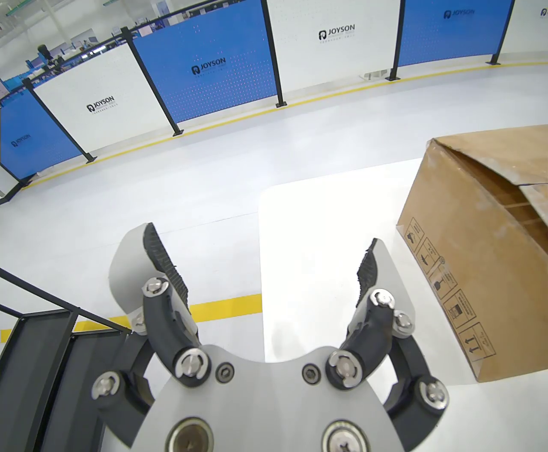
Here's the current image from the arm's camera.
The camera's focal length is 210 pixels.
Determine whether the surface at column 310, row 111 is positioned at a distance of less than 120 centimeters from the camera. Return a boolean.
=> False
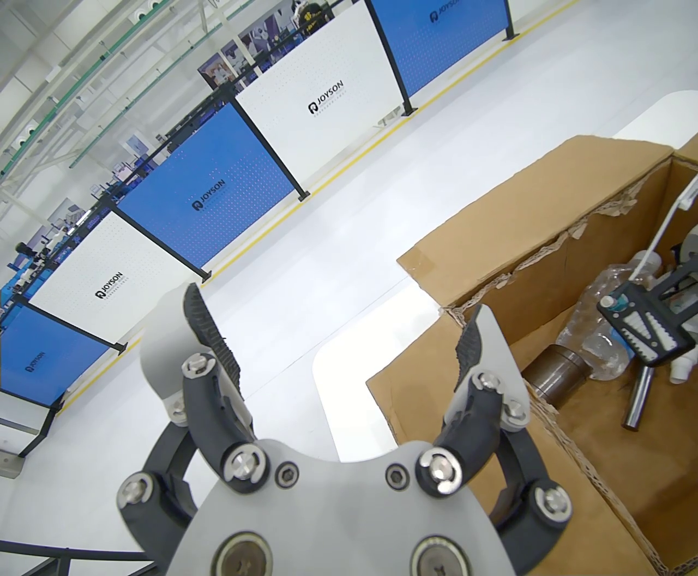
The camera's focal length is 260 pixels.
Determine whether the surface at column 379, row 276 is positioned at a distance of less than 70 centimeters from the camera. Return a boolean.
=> False
